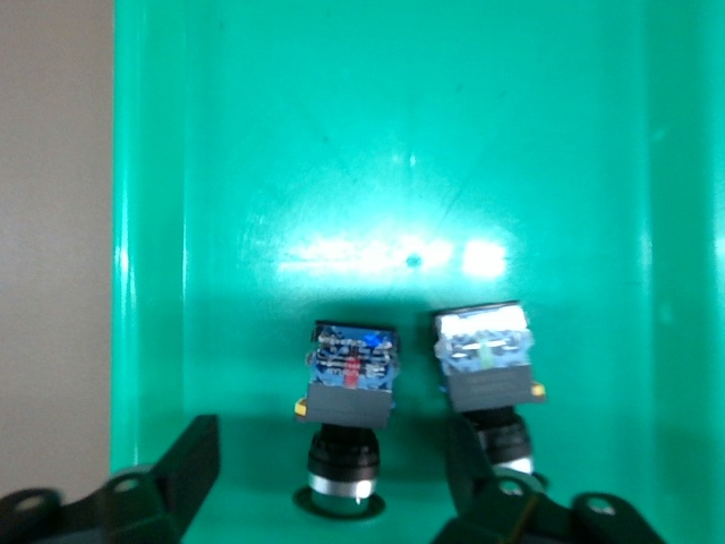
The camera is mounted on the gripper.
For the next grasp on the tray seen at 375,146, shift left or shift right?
right
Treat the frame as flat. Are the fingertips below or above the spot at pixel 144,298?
below
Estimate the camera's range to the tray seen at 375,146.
20.3 cm
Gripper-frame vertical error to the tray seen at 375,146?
up: 11.3 cm
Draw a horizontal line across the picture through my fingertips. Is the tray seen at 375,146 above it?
yes
